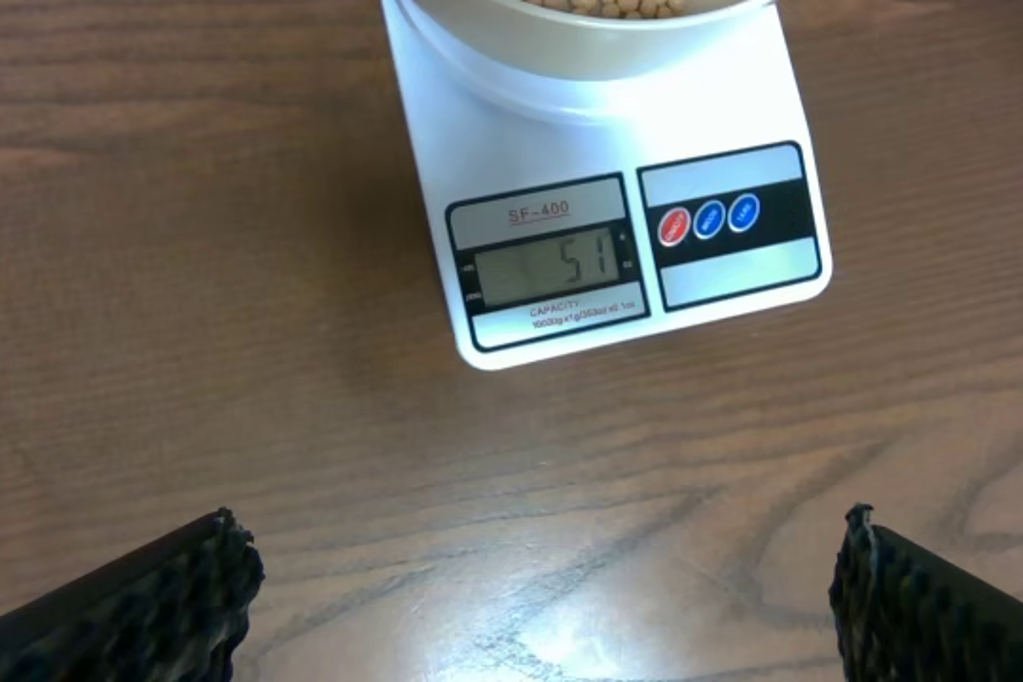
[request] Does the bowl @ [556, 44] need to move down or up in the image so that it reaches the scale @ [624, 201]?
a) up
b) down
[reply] b)
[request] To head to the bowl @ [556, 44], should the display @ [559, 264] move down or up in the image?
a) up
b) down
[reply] a)
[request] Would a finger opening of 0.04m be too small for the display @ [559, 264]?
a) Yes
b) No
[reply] b)
